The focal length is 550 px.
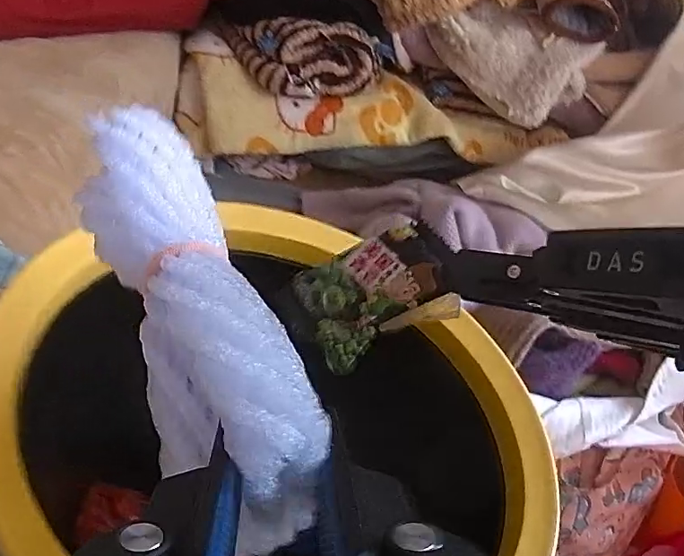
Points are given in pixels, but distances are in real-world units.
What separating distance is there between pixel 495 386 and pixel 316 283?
11.9 cm

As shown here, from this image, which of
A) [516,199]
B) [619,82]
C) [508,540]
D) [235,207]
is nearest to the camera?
[508,540]

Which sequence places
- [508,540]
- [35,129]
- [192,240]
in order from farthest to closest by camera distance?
1. [35,129]
2. [508,540]
3. [192,240]

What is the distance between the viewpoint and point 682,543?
2.073 feet

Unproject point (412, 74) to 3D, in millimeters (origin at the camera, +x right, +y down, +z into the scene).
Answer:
(121, -330, 856)

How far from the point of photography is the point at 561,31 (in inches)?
27.93

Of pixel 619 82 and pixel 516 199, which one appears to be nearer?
pixel 516 199

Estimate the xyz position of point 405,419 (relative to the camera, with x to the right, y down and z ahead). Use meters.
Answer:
(0.040, 0.086, 0.331)

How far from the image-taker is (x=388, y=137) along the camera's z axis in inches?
32.27

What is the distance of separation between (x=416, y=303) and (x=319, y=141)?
606mm

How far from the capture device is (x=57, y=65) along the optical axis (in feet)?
1.79

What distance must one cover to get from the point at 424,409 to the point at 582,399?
0.894 feet

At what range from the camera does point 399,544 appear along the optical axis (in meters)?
0.07

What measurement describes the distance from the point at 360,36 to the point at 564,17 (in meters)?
0.30

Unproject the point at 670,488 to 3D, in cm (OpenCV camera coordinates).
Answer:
(47.2, 28.4, 63.8)

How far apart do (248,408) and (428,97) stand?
31.71 inches

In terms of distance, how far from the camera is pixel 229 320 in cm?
12.2

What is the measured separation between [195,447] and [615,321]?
13.3 centimetres

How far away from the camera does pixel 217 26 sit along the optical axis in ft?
2.64

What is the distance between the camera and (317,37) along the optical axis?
728 mm

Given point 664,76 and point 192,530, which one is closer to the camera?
point 192,530

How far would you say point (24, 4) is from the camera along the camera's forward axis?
0.58 m

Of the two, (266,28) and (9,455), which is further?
(266,28)
